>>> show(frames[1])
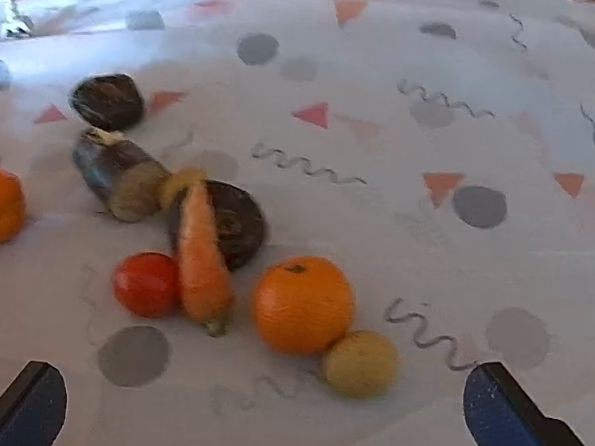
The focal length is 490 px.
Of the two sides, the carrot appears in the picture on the left.
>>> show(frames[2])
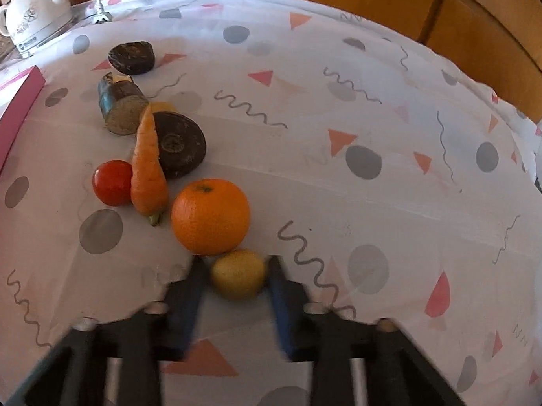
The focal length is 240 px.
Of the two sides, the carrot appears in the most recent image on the left.
